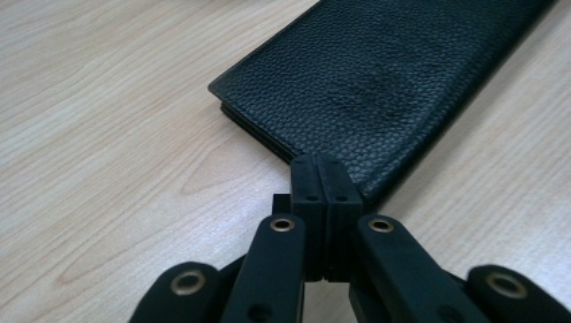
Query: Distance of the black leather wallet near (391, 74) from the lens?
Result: 4.5 inches
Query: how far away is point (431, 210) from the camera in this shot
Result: 4.4 inches
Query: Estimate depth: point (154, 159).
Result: 5.6 inches
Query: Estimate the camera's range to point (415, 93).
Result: 4.2 inches
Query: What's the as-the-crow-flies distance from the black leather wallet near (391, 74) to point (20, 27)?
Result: 11.0 inches
